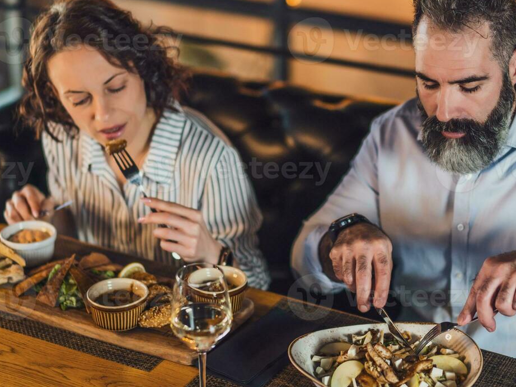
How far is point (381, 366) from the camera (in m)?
1.33
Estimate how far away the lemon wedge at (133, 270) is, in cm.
166.8
